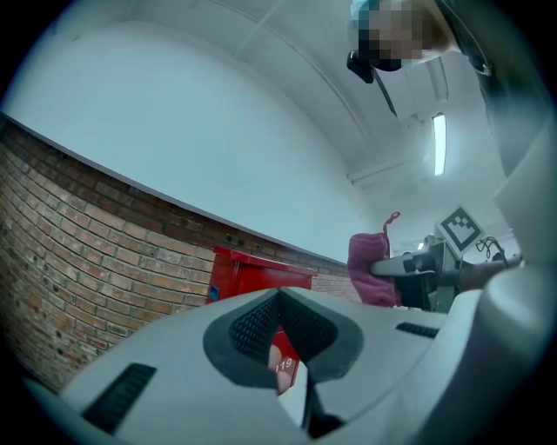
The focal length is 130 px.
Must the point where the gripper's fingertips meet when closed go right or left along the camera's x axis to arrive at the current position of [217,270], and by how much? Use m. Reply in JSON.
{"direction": "left", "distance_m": 0.196}

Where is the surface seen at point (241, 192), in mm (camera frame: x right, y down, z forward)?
(-182, -148, 625)

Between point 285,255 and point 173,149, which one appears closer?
point 173,149

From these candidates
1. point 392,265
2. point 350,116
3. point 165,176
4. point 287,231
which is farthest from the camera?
point 350,116

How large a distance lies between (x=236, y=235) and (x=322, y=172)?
99.7 centimetres

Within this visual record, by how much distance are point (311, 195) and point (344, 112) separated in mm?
1309

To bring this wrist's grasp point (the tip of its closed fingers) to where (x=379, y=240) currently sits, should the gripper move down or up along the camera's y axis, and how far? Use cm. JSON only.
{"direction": "up", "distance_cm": 2.4}

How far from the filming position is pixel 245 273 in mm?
319

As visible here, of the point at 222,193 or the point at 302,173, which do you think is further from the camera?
the point at 302,173

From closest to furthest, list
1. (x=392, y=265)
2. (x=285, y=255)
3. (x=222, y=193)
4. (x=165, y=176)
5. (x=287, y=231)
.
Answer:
1. (x=392, y=265)
2. (x=165, y=176)
3. (x=222, y=193)
4. (x=287, y=231)
5. (x=285, y=255)

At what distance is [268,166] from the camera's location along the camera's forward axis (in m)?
0.76

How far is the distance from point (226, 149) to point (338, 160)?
1551mm

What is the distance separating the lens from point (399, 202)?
2267 mm

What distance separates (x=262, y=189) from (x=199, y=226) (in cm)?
38.6

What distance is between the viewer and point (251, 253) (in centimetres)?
77.3

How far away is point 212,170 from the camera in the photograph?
0.54 meters

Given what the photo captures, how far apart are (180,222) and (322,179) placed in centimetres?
116.7

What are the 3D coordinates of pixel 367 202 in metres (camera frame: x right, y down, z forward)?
(1.735, -0.398, 2.256)

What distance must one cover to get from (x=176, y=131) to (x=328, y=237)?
1240mm

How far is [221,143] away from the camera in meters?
0.58

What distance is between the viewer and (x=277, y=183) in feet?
2.59

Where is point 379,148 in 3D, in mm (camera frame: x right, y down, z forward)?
(1586, -1176, 1610)

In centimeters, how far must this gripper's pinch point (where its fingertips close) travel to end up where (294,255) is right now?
92.0

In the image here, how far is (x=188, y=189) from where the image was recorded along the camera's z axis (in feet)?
1.54

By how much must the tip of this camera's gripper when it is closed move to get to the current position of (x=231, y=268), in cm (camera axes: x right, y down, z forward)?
(-12.3, 6.2, 19.6)

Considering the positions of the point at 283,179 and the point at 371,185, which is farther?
the point at 371,185

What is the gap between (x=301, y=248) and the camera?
2.829 feet
